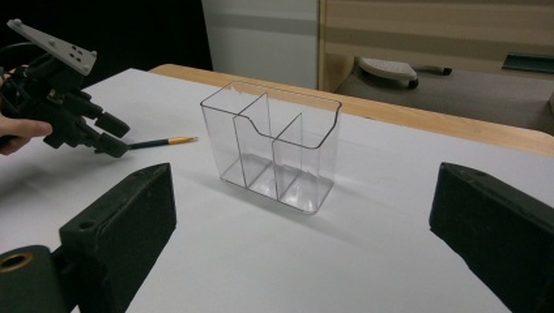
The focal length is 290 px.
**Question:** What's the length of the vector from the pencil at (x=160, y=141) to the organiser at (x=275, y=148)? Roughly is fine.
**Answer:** 22 centimeters

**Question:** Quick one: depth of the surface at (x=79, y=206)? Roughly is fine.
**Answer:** 32 centimeters

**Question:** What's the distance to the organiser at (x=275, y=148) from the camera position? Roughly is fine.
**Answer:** 26 centimeters

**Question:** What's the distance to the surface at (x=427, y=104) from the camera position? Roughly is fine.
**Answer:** 159 centimeters

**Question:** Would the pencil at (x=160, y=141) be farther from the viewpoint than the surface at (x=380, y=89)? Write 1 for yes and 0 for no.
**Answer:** 0

